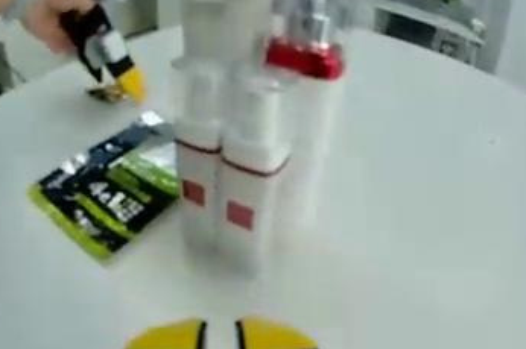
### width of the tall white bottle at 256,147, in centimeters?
2.9cm or so.

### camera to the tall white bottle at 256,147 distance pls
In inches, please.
It's 5.4in away.

